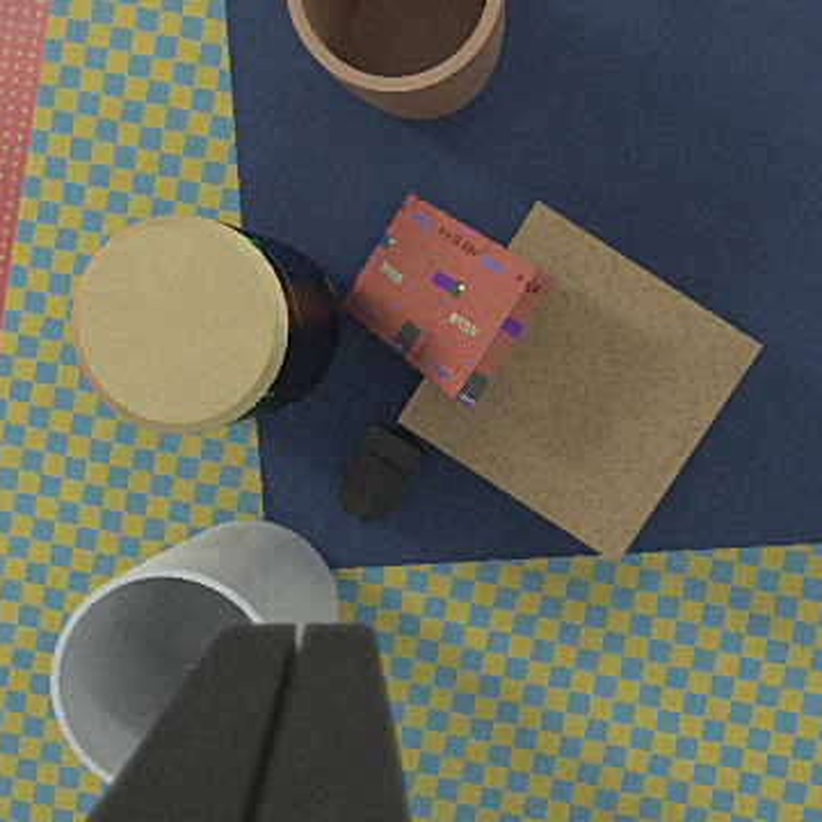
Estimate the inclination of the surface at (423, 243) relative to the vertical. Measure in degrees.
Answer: 39 degrees
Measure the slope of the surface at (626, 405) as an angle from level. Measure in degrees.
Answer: 0 degrees
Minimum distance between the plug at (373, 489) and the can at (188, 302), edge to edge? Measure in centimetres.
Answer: 2.9 centimeters
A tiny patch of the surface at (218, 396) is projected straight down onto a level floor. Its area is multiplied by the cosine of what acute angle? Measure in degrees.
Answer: 0 degrees
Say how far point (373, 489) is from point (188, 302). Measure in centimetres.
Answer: 12.6 centimeters
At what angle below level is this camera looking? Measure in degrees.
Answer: 82 degrees
